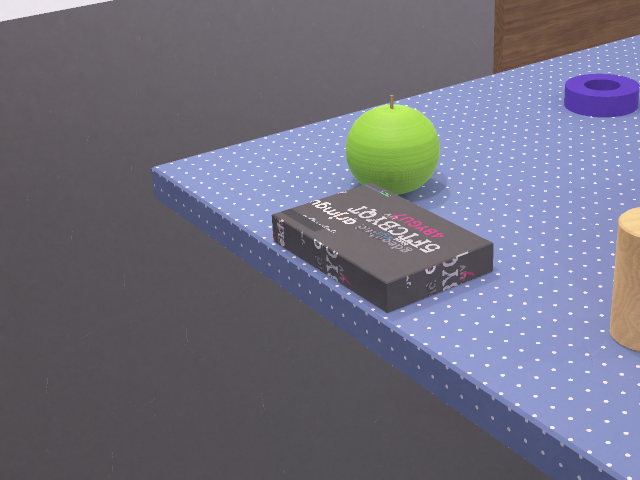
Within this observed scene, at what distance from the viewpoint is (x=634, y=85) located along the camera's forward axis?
39.65 inches

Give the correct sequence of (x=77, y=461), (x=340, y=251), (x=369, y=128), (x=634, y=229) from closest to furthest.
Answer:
(x=634, y=229), (x=340, y=251), (x=369, y=128), (x=77, y=461)

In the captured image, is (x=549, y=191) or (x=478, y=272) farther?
(x=549, y=191)

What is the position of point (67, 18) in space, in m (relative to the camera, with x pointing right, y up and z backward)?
(-1.121, 0.983, -5.011)

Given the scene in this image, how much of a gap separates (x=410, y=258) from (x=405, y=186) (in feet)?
0.430

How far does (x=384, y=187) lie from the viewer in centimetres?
83.8

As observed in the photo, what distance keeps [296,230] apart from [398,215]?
0.235 ft

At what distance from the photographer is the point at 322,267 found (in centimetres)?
74.8

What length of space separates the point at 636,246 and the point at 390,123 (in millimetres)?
255

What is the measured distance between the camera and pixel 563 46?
9.629 ft

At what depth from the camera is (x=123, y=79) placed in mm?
4173

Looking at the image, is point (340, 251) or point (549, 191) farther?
point (549, 191)

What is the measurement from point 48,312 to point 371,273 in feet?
6.625

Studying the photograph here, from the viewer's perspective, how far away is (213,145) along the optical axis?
352.2 cm

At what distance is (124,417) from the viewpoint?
87.03 inches

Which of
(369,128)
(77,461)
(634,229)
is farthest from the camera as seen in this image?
(77,461)

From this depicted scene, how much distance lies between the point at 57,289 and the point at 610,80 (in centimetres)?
192.1

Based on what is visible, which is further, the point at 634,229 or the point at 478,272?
the point at 478,272

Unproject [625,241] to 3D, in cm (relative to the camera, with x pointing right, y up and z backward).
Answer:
(17.0, -0.1, -62.7)

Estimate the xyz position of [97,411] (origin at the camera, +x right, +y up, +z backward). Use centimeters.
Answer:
(-44.0, -33.9, -223.3)

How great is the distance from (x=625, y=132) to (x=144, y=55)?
3.666 metres

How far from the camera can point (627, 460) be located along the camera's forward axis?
0.558m

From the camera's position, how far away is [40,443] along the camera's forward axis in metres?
2.145
